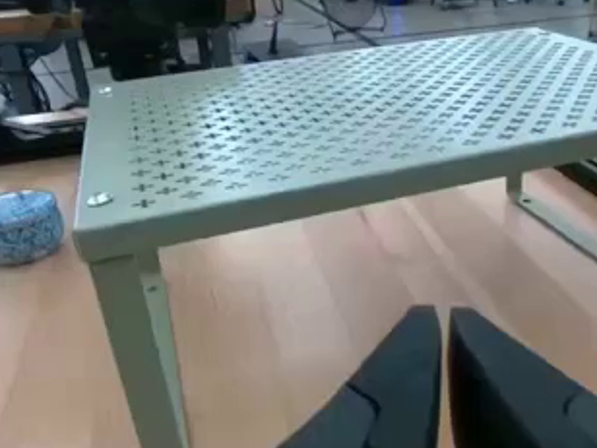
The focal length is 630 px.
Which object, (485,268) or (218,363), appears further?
(485,268)

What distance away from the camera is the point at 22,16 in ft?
5.92

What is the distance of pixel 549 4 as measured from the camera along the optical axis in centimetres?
505.6

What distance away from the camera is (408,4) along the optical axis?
202.23 inches

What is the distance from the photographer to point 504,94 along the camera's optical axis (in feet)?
1.04

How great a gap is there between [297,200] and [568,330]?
21.1cm

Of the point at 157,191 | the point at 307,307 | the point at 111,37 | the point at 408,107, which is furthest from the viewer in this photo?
the point at 111,37

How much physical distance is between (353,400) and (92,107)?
1.054ft

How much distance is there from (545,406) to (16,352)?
388 millimetres

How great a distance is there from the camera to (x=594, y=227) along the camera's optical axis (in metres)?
0.46

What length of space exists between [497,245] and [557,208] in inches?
3.20

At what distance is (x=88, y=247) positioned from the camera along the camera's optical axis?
8.59 inches

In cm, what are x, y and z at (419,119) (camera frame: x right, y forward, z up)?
(5.7, 28.9, 4.9)

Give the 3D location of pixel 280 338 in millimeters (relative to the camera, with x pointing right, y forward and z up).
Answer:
(-9, 378, -68)

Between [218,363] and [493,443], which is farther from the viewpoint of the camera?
[218,363]

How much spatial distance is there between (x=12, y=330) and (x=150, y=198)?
23.7cm

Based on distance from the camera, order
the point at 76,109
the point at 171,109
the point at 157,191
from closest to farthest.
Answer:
the point at 157,191 < the point at 171,109 < the point at 76,109

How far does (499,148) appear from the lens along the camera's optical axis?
24.5 centimetres

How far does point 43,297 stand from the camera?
0.45 m

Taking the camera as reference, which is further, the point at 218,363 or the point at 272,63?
the point at 272,63

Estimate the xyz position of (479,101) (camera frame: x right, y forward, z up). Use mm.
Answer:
(91, 307, 62)

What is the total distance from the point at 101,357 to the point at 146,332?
0.544ft

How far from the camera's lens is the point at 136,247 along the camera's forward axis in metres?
0.22
